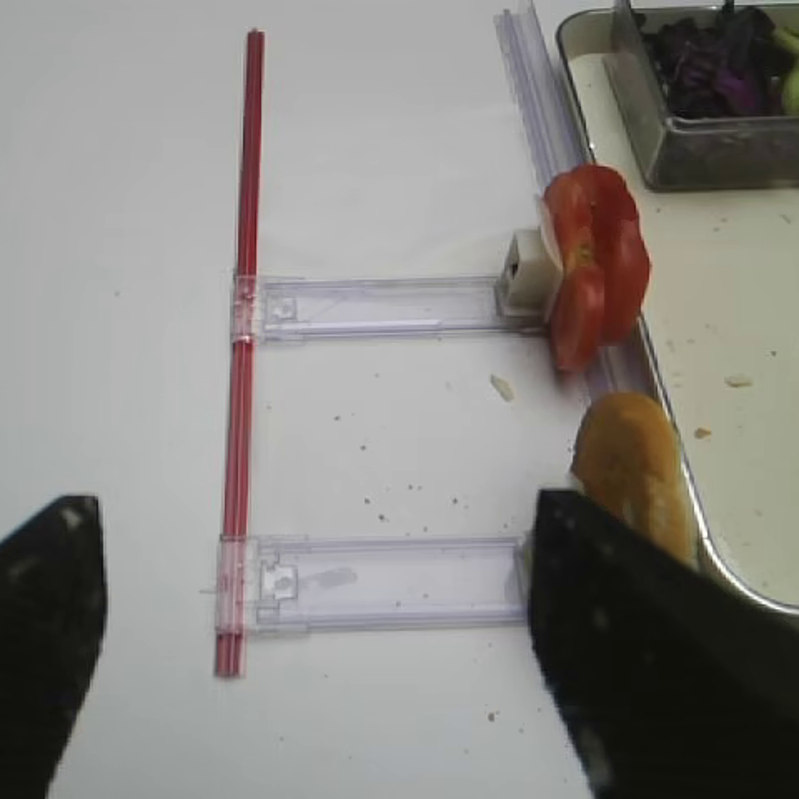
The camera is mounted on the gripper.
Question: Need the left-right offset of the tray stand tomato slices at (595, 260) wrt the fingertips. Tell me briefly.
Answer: Looks like 12.3 cm to the right.

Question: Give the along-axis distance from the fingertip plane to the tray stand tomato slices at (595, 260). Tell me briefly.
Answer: Estimated 24.0 cm.

